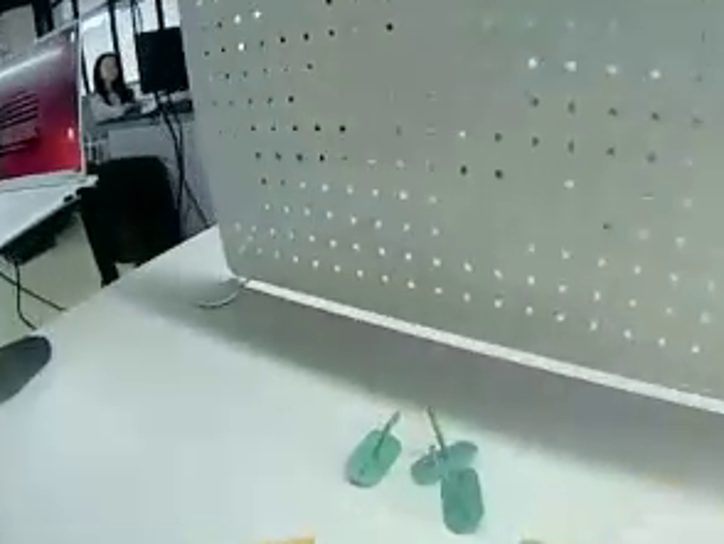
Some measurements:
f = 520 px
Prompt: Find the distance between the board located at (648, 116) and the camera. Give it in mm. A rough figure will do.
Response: 264 millimetres.

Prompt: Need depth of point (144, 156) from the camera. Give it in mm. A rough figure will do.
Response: 2603 millimetres.

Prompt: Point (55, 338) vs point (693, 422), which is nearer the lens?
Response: Point (693, 422).

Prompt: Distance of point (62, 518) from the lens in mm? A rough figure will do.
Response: 299 millimetres.

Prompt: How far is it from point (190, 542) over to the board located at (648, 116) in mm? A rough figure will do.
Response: 379 millimetres.

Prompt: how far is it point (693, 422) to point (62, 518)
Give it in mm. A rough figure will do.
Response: 460 millimetres.

